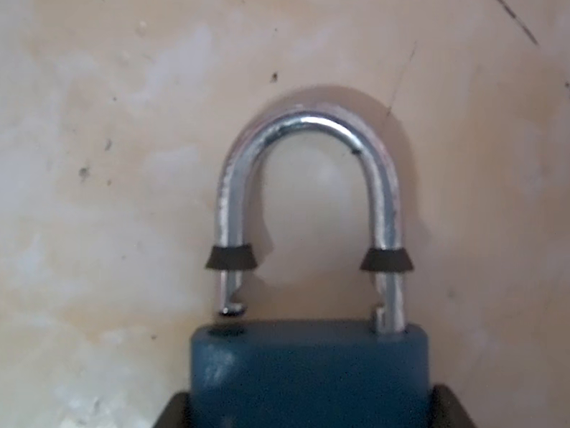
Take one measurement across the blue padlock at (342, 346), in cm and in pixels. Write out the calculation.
True span ≈ 4.2 cm
Edges: (192, 346), (427, 346)
Apparent span = 427 - 192 = 235 px
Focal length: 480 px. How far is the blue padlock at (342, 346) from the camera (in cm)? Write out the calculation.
Depth = focal length × true span / apparent span = 480 × 4.2 / 235 = 8.6 cm
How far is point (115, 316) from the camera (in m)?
0.102
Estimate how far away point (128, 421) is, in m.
0.100
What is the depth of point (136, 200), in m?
0.104
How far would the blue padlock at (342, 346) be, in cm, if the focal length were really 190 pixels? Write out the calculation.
Depth = focal length × true span / apparent span = 190 × 4.2 / 235 = 3.4 cm
